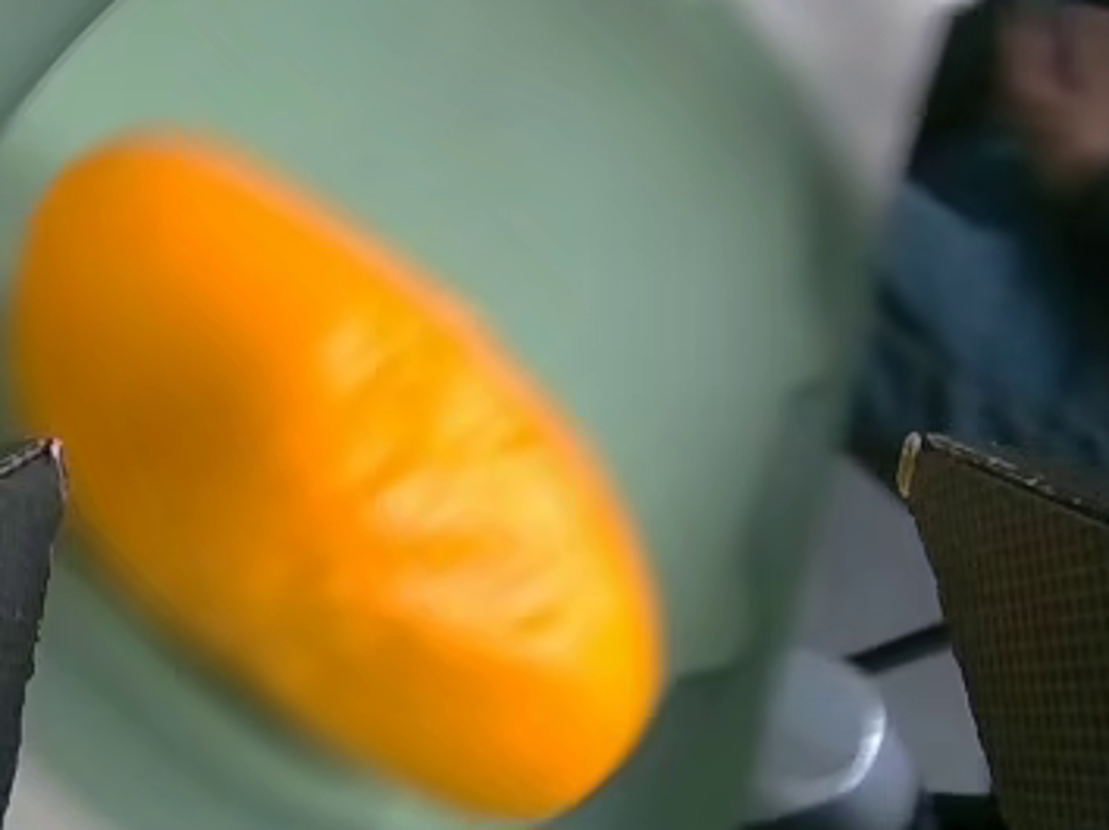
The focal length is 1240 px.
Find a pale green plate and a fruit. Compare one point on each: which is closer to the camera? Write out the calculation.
Pale green plate: at (449, 23), depth ≈ 28.3 cm
Fruit: at (324, 483), depth ≈ 14.6 cm
Depths: 14.6 < 28.3
Closer to the camera: fruit
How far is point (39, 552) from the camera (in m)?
0.096
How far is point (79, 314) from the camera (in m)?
0.149
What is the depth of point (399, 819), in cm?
19.0
